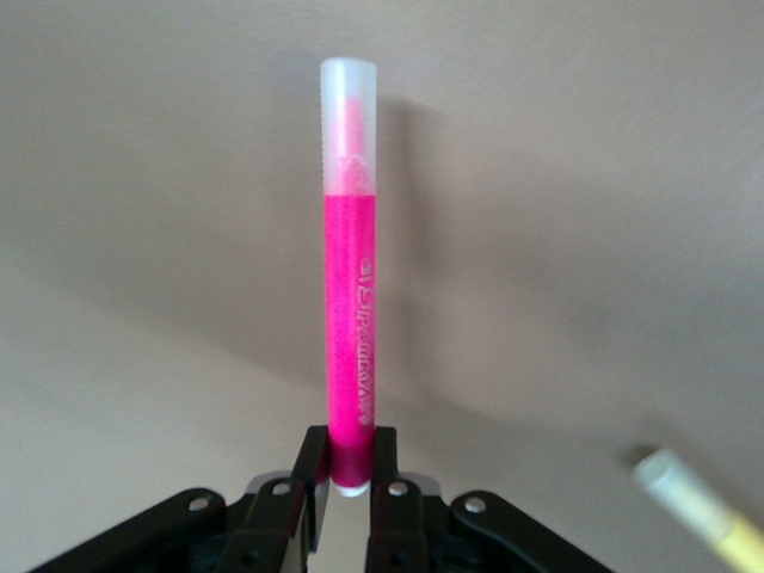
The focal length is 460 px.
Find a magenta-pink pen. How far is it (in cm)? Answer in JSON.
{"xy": [349, 80], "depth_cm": 11.9}
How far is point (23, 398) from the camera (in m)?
0.248
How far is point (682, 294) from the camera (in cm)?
15.8
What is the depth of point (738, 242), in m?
0.148
